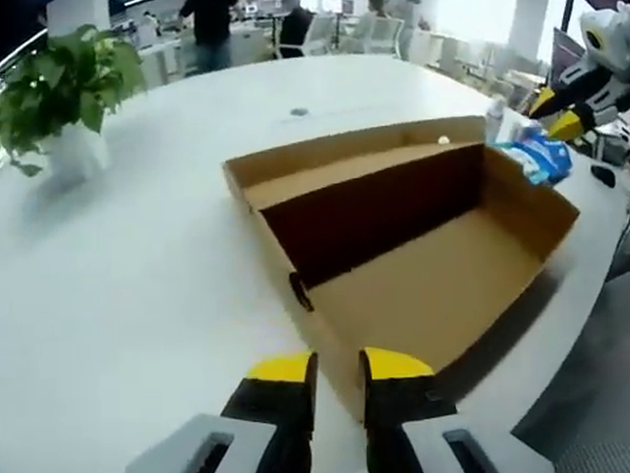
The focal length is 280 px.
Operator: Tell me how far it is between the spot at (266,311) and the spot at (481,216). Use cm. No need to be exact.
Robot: 29
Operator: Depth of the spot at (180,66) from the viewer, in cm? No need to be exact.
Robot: 242
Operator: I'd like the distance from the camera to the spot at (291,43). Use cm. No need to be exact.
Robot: 217
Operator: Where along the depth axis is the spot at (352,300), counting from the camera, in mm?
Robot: 246
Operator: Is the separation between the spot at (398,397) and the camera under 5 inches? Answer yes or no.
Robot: Yes
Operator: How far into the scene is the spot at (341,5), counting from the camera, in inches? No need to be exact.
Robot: 108
